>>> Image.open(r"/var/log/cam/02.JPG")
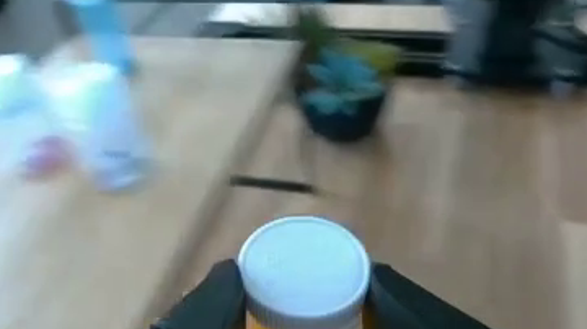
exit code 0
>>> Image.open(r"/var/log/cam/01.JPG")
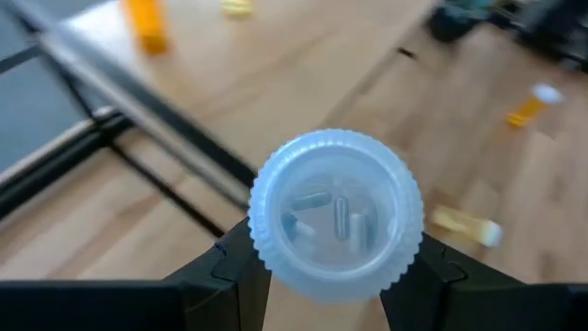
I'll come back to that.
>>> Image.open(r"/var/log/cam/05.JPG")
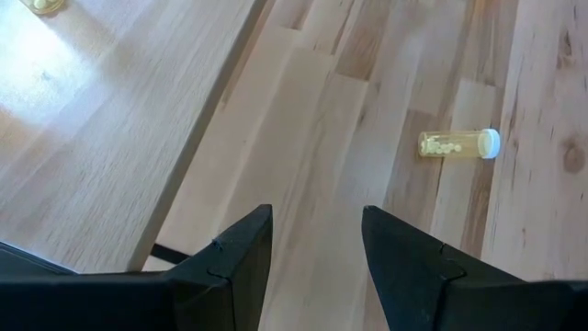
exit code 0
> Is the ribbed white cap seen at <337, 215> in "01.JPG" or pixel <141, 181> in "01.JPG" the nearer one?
the ribbed white cap seen at <337, 215> in "01.JPG"
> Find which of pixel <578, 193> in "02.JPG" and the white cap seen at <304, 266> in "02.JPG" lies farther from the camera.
Pixel <578, 193> in "02.JPG" sits farther back.
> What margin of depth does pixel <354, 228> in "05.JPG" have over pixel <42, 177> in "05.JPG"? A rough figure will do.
It's 13 cm deeper.
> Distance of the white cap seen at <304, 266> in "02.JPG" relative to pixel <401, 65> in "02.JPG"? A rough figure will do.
Estimated: 55 cm.
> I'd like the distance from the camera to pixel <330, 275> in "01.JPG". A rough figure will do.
6 cm from the camera.
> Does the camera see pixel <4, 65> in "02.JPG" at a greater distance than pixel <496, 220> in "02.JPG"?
no
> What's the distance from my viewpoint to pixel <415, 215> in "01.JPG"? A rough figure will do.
Roughly 7 cm.
